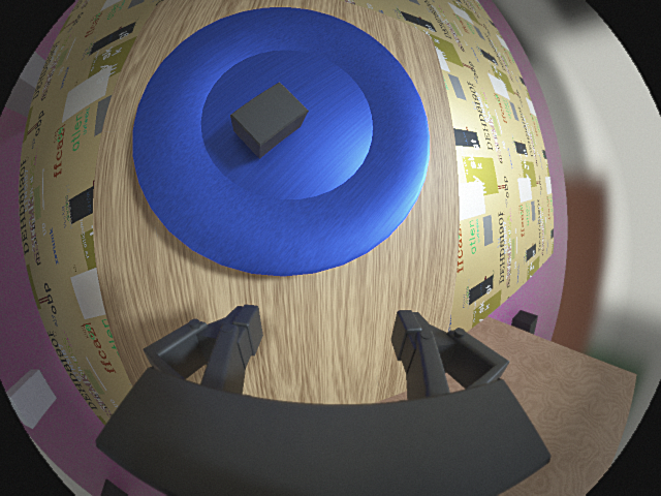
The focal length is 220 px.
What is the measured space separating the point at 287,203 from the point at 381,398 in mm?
218

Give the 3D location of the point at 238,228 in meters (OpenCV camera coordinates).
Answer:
(-0.057, -0.012, 0.127)

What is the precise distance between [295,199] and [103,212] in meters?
0.153

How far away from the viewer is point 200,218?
0.117m

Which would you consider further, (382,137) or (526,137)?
(526,137)

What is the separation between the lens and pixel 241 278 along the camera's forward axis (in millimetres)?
142

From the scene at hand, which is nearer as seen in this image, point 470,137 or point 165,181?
point 165,181

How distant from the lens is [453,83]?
188mm

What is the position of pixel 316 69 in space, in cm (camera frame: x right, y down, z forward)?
(-1.1, -14.2, 13.6)

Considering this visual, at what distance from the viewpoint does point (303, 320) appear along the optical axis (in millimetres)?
160

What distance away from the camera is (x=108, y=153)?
9.6 centimetres

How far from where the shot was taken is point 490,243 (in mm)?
226

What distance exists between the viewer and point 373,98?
15.2cm

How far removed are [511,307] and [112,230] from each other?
2.413 meters

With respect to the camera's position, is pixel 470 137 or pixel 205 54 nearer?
pixel 205 54

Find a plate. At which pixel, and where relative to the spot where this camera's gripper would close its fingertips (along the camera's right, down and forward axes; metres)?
[309,173], offset (-0.013, -0.086, 0.052)

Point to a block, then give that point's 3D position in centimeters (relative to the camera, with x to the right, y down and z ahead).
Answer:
(268, 119), at (-3.6, -7.3, 10.8)

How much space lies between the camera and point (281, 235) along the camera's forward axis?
13.7cm

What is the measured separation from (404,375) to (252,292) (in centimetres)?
18.1
